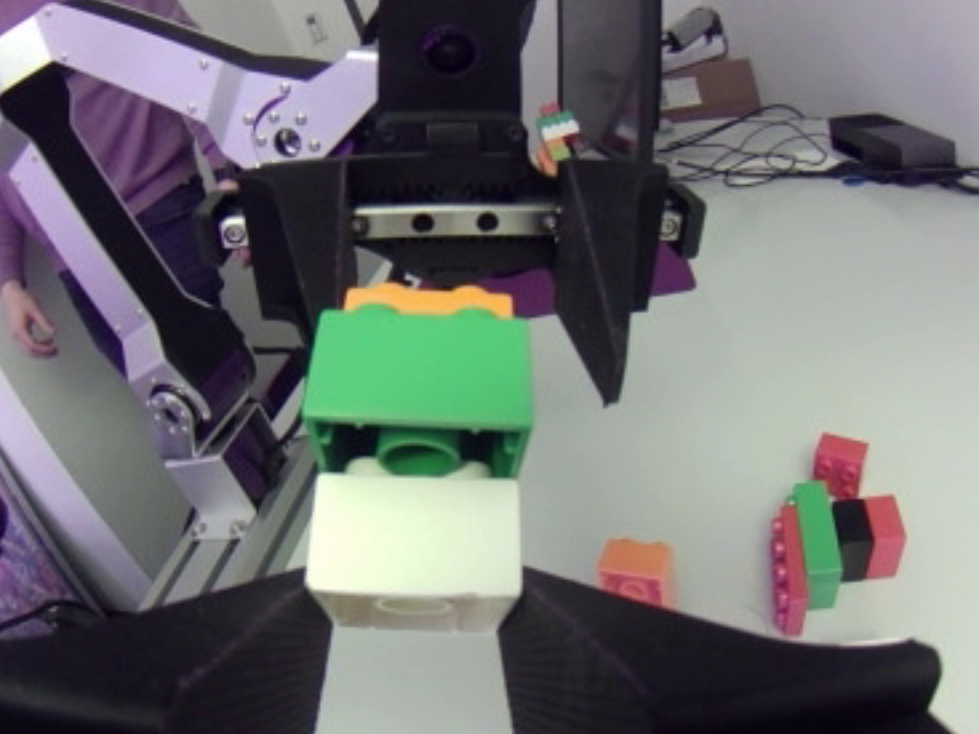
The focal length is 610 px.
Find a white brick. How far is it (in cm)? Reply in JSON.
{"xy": [414, 540], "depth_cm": 9.7}
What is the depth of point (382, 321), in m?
0.090
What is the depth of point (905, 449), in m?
0.301
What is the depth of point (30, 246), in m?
1.137
